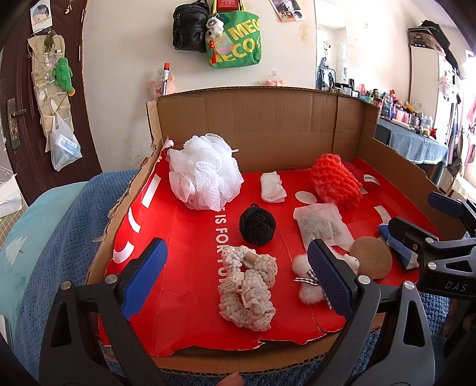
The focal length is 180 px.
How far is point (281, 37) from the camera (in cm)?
89.3
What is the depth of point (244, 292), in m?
0.106
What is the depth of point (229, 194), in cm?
21.8
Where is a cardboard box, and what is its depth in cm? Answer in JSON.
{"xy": [280, 128], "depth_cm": 26.3}
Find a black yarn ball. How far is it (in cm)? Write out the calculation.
Pixel: (256, 221)
Edges: (240, 215), (272, 236)
Apparent span = √((272 − 240)² + (236 − 215)²) = 38 px
Physical span ≈ 3.6 cm
Distance from the camera = focal length × physical span ÷ apparent span = 180 × 3.6 ÷ 38 = 17.1 cm
